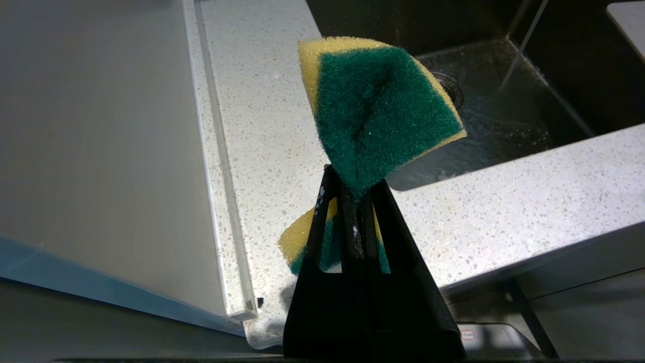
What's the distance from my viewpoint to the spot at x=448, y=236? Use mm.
314
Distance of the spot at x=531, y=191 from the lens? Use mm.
331
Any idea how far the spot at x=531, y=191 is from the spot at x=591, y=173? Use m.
0.071
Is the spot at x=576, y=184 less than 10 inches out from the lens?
No.
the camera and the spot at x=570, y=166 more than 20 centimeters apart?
Yes.
